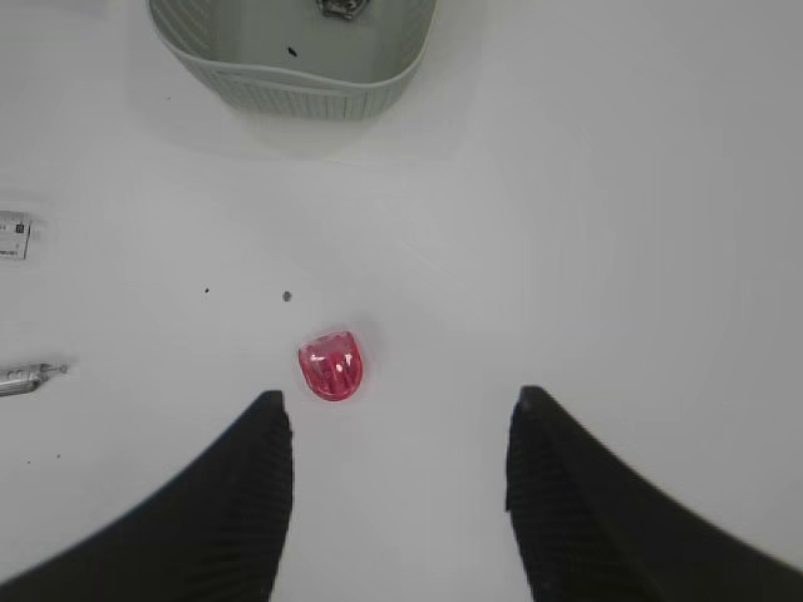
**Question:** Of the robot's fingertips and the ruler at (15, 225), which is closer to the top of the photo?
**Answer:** the ruler at (15, 225)

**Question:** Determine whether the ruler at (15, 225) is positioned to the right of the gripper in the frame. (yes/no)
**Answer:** no

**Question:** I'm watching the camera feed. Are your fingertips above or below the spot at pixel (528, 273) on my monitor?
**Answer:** below

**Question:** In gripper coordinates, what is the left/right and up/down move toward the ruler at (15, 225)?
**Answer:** left 0.231m; down 0.056m

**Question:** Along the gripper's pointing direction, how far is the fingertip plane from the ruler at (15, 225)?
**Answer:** 0.268m

